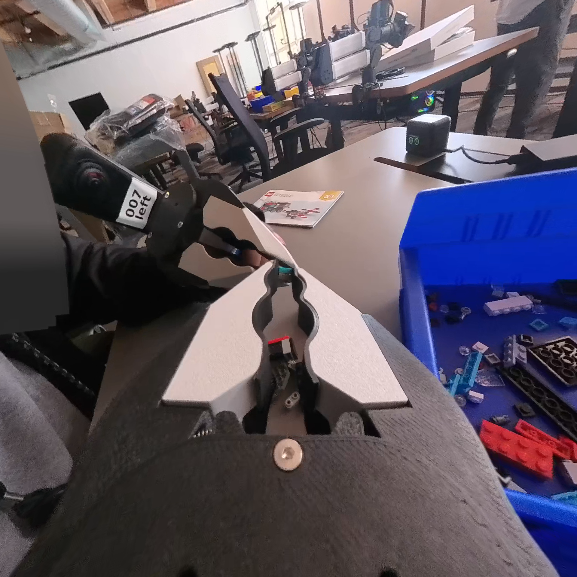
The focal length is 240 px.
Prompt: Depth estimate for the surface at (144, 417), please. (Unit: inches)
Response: Roughly 2.4 inches from the viewpoint.

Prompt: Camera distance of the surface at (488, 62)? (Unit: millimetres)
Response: It's roughly 1079 millimetres from the lens.

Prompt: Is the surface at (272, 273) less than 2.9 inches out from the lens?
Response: No

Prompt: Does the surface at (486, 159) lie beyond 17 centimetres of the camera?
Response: Yes

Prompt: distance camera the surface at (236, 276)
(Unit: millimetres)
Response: Looks like 170 millimetres.

